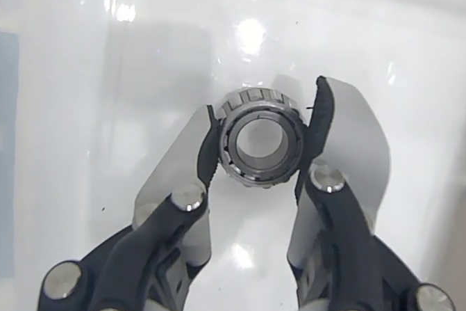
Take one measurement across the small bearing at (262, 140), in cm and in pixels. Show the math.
Actual span ≈ 3.7 cm
Opposite edges: (262, 88), (262, 186)
Span in pixels = 186 − 88 = 98 px
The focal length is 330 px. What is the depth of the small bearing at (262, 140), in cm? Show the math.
Distance = focal length × actual span / span in pixels = 330 × 3.7 / 98 = 12.5 cm
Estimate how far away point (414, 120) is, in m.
0.150
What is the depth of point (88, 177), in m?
0.143
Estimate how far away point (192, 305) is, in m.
0.159
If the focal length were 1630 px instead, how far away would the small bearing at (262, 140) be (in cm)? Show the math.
Distance = focal length × actual span / span in pixels = 1630 × 3.7 / 98 = 61.5 cm
